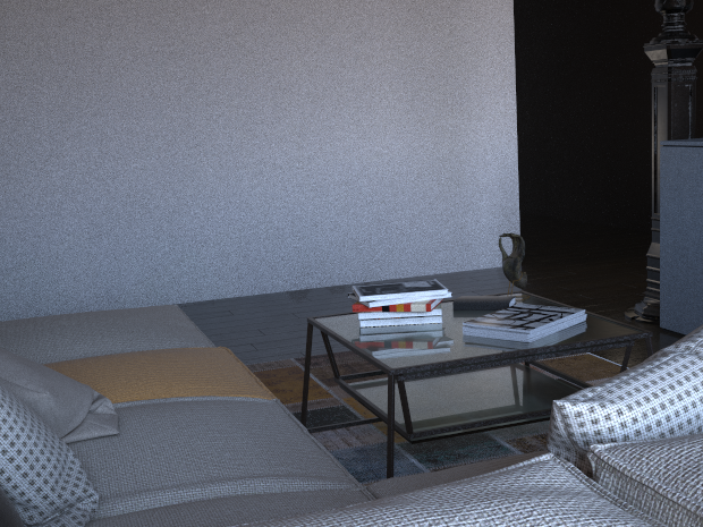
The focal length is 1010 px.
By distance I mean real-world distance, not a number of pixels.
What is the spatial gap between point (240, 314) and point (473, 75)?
215 centimetres

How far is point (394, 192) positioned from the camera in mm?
6245

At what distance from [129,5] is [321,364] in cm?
256

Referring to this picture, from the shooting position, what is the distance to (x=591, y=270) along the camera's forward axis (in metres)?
6.18

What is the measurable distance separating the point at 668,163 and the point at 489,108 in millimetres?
2212

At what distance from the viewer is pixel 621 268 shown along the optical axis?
20.3 feet

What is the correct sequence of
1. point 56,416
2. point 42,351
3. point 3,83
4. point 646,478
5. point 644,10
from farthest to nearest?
point 644,10, point 3,83, point 42,351, point 56,416, point 646,478

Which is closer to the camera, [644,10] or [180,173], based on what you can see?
[180,173]

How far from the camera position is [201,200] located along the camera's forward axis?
232 inches

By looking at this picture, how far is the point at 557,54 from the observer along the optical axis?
885 cm

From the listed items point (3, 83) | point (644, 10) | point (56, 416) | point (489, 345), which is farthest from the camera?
point (644, 10)

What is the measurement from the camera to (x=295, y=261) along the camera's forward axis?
610 centimetres

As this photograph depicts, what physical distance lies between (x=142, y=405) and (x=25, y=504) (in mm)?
704

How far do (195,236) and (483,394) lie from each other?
3.29 meters

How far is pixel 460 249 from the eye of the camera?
6.43 m

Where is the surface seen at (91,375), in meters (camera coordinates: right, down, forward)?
(-0.65, 0.28, 2.56)

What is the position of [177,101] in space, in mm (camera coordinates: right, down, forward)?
(-971, -904, 5788)

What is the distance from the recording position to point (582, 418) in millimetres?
1143

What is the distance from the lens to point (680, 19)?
14.8 ft

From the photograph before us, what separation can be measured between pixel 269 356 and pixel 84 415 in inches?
95.3

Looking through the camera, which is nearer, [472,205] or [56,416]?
[56,416]

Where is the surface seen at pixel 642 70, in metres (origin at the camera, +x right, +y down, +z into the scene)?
(2.21, -1.46, 7.64)
